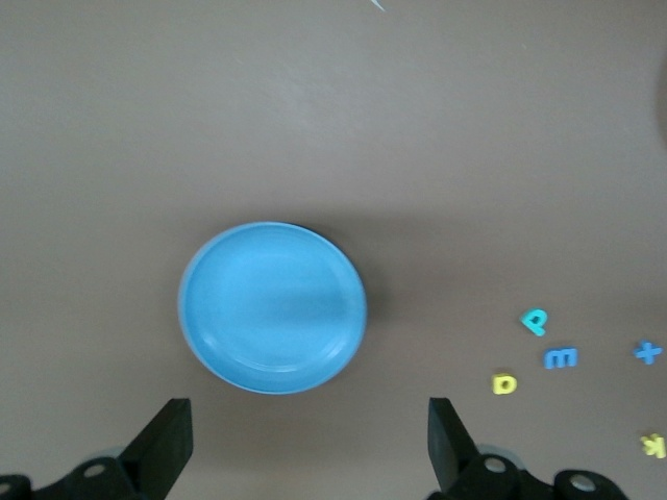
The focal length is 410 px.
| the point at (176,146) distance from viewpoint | 41.1 centimeters. |
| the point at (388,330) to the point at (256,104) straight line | 28.3 centimeters. |
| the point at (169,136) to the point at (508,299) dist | 40.8 centimeters. |
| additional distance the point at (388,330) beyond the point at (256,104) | 6.3 centimeters. |
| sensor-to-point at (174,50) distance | 38.8 centimeters. |
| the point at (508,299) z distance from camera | 46.1 centimeters. |
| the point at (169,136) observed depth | 40.8 centimeters. |
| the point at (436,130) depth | 41.3 centimeters. |
